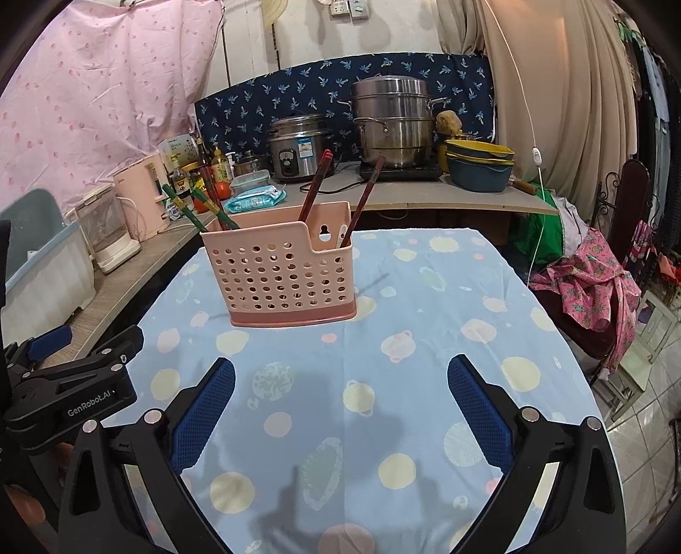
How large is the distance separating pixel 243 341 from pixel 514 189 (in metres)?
0.942

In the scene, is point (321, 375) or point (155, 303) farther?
point (155, 303)

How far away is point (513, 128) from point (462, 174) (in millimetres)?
494

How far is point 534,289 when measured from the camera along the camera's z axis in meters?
0.762

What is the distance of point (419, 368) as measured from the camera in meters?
0.275

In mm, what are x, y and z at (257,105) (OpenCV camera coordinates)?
(-404, -858, 989)

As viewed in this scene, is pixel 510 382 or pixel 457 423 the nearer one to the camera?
pixel 457 423

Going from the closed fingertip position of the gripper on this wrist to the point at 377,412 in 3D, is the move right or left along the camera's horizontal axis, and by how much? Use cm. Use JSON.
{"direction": "right", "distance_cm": 3.4}

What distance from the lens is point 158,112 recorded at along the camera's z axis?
75.4 cm

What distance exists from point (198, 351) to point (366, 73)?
119.0 cm

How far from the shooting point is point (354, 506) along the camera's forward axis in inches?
6.50

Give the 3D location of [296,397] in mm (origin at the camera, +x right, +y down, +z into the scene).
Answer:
(-49, 118, 262)

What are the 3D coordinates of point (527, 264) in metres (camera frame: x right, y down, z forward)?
(0.669, -0.081, 0.780)

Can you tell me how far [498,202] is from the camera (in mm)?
635

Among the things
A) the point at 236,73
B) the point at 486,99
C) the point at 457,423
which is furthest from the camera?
the point at 236,73

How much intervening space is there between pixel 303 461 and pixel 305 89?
127.7cm

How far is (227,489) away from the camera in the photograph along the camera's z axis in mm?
177

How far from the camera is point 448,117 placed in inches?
30.16

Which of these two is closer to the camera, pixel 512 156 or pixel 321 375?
pixel 321 375

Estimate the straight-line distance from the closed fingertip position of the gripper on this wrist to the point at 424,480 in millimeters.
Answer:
158

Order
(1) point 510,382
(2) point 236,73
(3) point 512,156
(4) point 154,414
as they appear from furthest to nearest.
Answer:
(2) point 236,73
(3) point 512,156
(1) point 510,382
(4) point 154,414

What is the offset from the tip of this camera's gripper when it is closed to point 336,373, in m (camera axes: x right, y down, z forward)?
(-0.008, 0.060, 0.154)

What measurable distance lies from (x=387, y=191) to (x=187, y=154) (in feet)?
3.299

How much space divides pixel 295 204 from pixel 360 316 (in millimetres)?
493

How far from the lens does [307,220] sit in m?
0.339

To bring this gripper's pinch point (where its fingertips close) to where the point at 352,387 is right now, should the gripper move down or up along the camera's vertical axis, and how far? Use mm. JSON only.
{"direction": "down", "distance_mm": 71}

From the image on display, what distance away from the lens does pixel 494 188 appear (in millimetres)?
683
